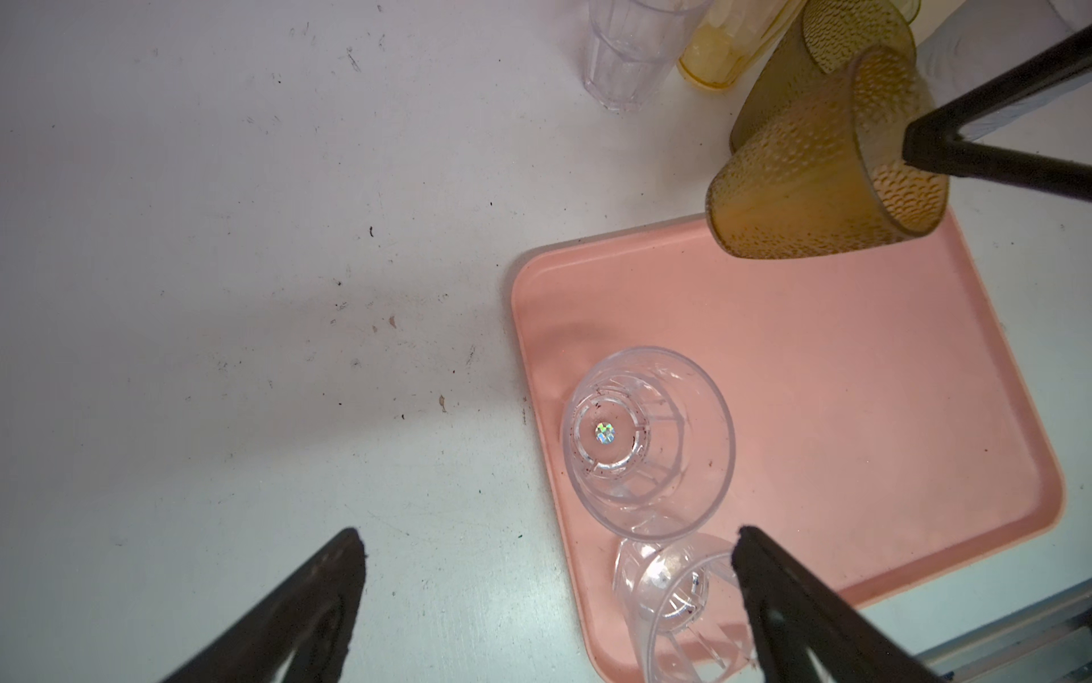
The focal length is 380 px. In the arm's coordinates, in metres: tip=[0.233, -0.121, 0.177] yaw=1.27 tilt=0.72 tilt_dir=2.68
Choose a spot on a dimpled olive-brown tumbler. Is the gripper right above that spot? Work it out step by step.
Dimpled olive-brown tumbler: at (817, 190)
Where the gripper would land: (514, 478)
Error right in the picture ≈ 0.116 m
Error up in the picture ≈ 0.118 m
Picture right, in the arm's axes = (cos(yaw), sin(yaw)) = (cos(1.27), sin(1.27)) = (0.296, 0.955)
Picture up, in the arm's axes = (-sin(yaw), cos(yaw)) = (-0.955, 0.296)
Move = error right × picture right + error up × picture up = 0.116 × (0.296, 0.955) + 0.118 × (-0.955, 0.296) = (-0.078, 0.146) m
New position = tip + move = (0.233, -0.121) + (-0.078, 0.146) = (0.155, 0.025) m
Distance to move = √((-0.078)² + 0.146²) = 0.166 m
Lined up (within 0.02 m)? 0.166 ≥ 0.02, so no
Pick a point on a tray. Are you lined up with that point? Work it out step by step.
Tray: at (896, 465)
Where the gripper would land: (514, 478)
Error right in the picture ≈ 0.282 m
Error up in the picture ≈ 0.004 m
Picture right, in the arm's axes = (cos(yaw), sin(yaw)) = (cos(1.27), sin(1.27)) = (0.296, 0.955)
Picture up, in the arm's axes = (-sin(yaw), cos(yaw)) = (-0.955, 0.296)
Move = error right × picture right + error up × picture up = 0.282 × (0.296, 0.955) + 0.004 × (-0.955, 0.296) = (0.080, 0.270) m
New position = tip + move = (0.233, -0.121) + (0.080, 0.270) = (0.313, 0.149) m
Distance to move = √(0.080² + 0.270²) = 0.282 m
Lined up (within 0.02 m)? 0.282 ≥ 0.02, so no
